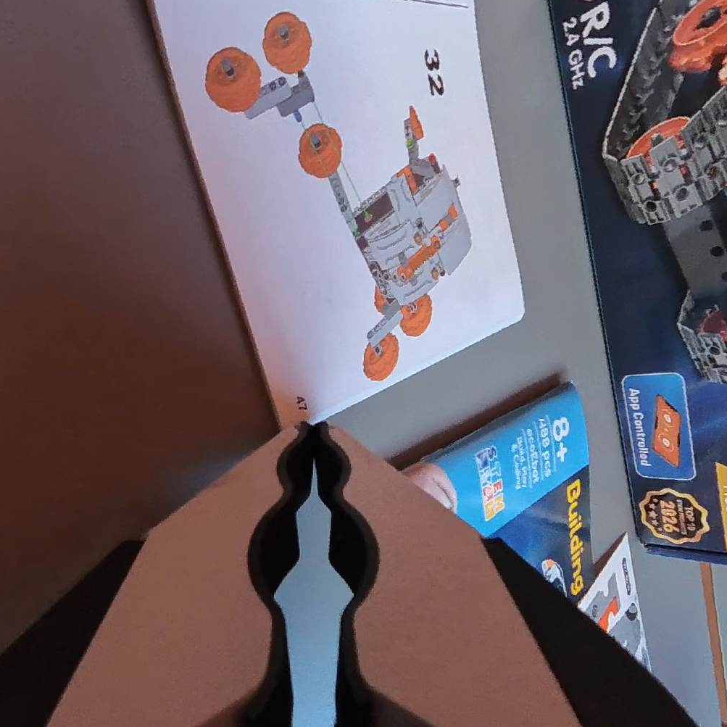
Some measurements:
whether point (x=416, y=241) is farther from the viewer than point (x=156, y=59)
a) Yes b) No
-> a
Along the viewing direction, how far away is point (x=393, y=341)?
a) 4.9 cm b) 35.3 cm c) 9.5 cm d) 18.3 cm
-> d
What is the depth value of point (x=422, y=409)?
a) 43.7 cm b) 19.0 cm c) 28.9 cm
-> b
What's the range from the camera to point (x=651, y=329)?
a) 53.4 cm b) 27.0 cm c) 6.9 cm d) 13.7 cm
-> b
Is point (x=139, y=487) more than 18 cm from where the picture was taken?
a) No b) Yes
-> a
Along the viewing direction, how far away is point (x=435, y=488)?
a) 18.1 cm b) 69.8 cm c) 35.6 cm
-> a
